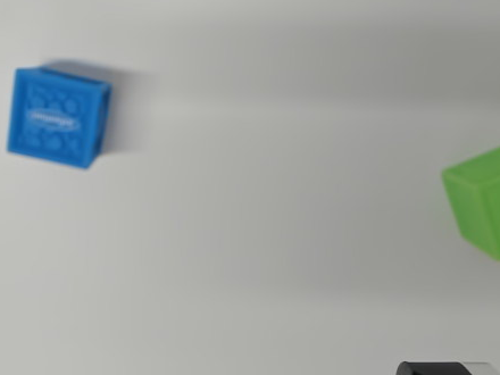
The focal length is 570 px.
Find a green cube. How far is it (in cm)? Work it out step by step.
Position in the image: (493, 198)
Edge pixels: (487, 151), (487, 253)
Apparent span = 253 − 151 = 102 px
Actual span ≈ 7.1 cm
Distance from the camera = focal length × actual span ÷ apparent span = 570 × 7.1 ÷ 102 = 39.7 cm
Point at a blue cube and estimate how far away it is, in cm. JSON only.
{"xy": [60, 116], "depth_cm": 36.5}
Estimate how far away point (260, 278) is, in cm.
44.3
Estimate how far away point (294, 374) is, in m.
0.465
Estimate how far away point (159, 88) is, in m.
0.406
